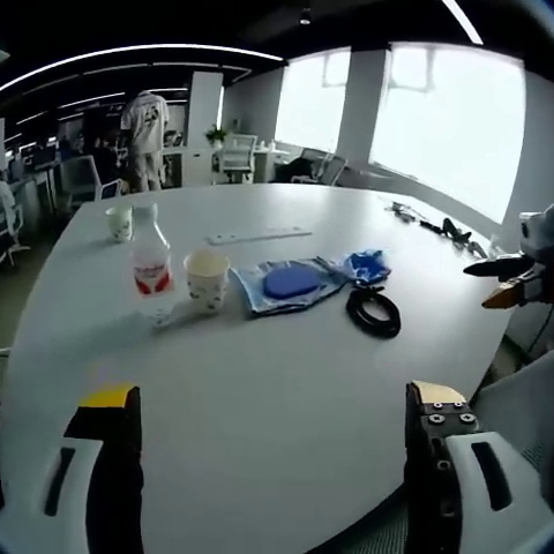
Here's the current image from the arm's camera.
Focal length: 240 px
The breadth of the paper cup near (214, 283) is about 55 millimetres.
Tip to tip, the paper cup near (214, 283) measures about 97 millimetres.
